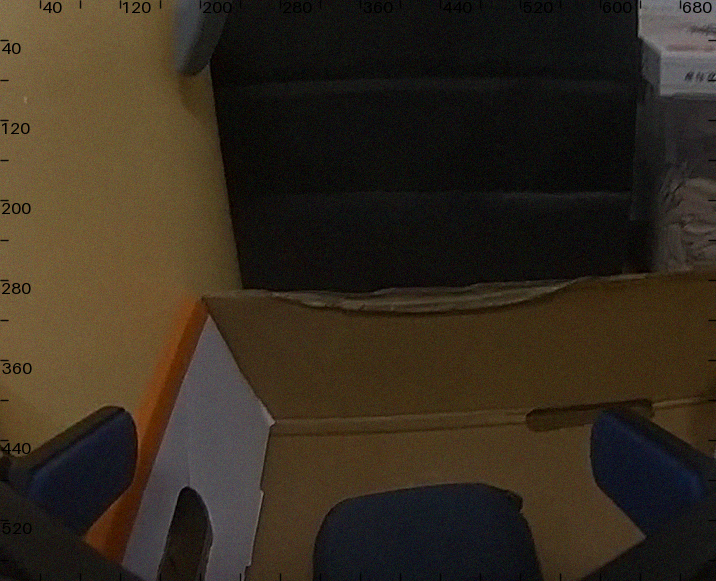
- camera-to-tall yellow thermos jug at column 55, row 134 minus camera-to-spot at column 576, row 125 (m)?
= -0.127
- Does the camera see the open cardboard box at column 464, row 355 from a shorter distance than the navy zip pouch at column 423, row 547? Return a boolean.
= false
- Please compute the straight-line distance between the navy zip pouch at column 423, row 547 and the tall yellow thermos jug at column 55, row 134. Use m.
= 0.182
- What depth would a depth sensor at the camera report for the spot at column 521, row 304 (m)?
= 0.276
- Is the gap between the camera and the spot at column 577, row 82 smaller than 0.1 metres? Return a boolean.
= false
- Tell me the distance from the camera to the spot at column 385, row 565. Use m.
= 0.208
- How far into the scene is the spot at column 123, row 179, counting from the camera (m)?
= 0.245
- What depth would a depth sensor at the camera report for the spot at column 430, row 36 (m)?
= 0.347
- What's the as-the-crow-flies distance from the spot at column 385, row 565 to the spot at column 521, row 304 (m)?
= 0.118
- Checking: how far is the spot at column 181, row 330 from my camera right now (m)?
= 0.251
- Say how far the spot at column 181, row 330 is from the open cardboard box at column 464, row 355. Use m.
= 0.113
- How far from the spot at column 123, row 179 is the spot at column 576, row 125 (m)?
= 0.231
